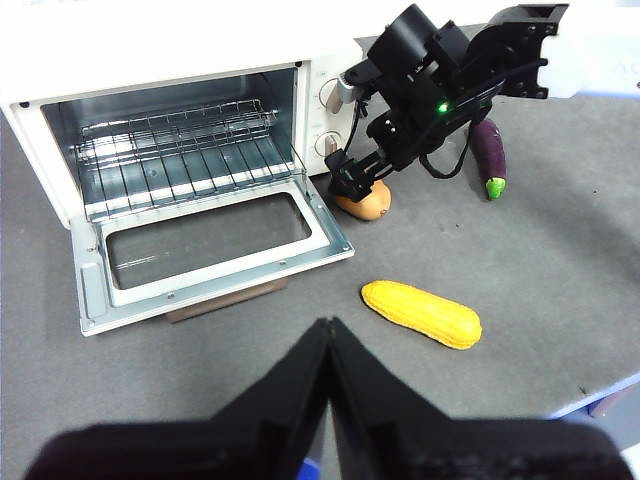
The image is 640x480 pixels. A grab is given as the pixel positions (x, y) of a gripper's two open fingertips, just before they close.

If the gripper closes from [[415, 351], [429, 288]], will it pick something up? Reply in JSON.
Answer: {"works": true}

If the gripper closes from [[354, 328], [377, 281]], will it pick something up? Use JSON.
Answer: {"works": false, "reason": "off_balance"}

